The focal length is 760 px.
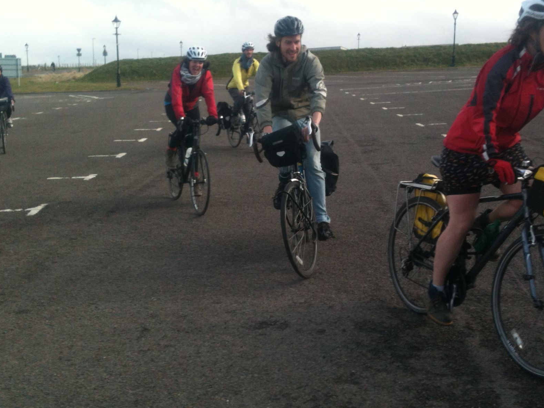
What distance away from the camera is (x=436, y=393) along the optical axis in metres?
3.81

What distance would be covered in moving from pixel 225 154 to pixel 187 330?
1013 centimetres

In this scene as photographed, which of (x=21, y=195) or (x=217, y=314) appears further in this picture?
(x=21, y=195)

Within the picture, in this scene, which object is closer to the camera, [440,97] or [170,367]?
[170,367]

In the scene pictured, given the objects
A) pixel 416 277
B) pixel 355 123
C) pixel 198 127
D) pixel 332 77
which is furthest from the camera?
pixel 332 77

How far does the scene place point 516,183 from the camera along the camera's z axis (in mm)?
4436

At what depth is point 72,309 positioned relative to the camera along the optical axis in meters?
5.43

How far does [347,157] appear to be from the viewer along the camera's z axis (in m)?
13.3

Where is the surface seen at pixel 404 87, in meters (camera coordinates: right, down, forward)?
(6.92, -6.08, 39.53)

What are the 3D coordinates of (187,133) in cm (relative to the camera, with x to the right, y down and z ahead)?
(-103, -85, 919)

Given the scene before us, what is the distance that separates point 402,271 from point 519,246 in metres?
1.32

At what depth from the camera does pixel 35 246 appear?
293 inches

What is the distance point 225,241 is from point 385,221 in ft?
5.73

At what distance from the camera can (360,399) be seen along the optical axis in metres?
3.79

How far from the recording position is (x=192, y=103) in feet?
31.9

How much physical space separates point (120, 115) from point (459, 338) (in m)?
23.3

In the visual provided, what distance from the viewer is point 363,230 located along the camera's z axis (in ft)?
25.0

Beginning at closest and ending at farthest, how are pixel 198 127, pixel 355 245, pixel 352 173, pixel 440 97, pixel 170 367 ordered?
pixel 170 367
pixel 355 245
pixel 198 127
pixel 352 173
pixel 440 97

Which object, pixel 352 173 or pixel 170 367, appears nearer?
pixel 170 367

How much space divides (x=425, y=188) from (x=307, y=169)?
7.04 ft

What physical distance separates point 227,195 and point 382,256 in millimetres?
3850

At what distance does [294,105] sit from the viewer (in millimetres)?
6801

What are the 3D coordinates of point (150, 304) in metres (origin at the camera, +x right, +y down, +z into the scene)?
(-0.87, 0.72, 5.47)
